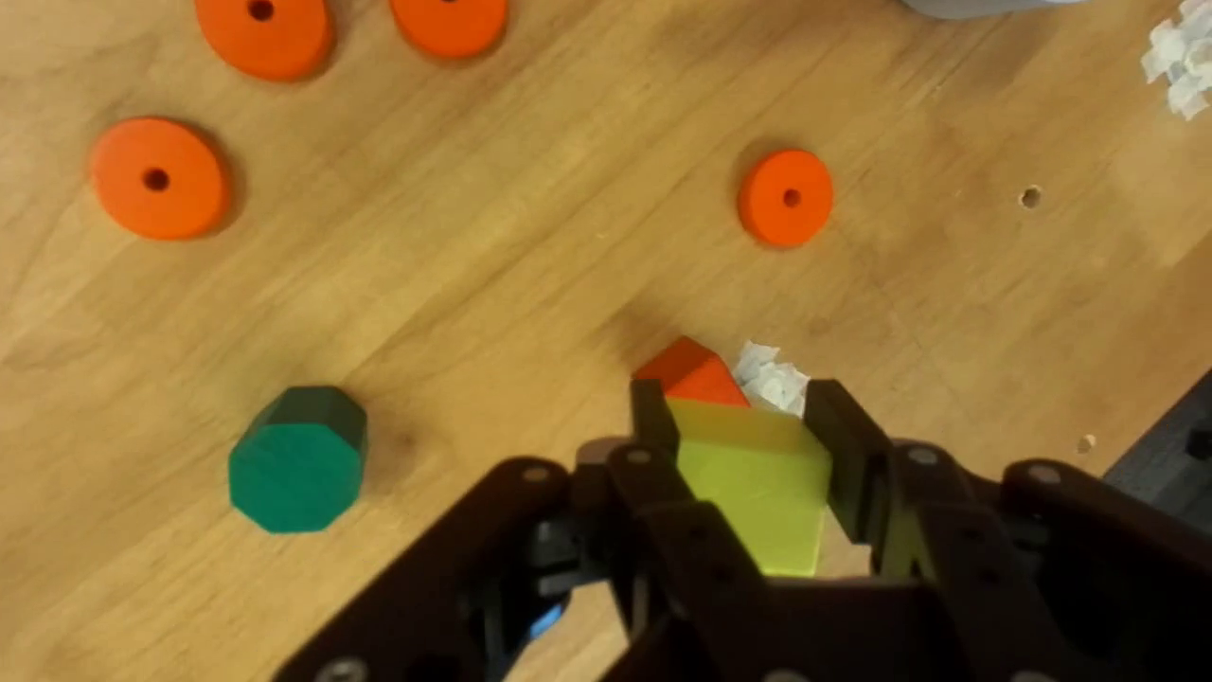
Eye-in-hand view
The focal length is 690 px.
breadth of the green block seen at 296,460 ... 38 mm
the green block seen at 296,460 depth value ... 211 mm
the orange disc seen at 162,186 observed depth ... 213 mm
distance the green block seen at 296,460 to the orange disc seen at 162,186 ... 94 mm
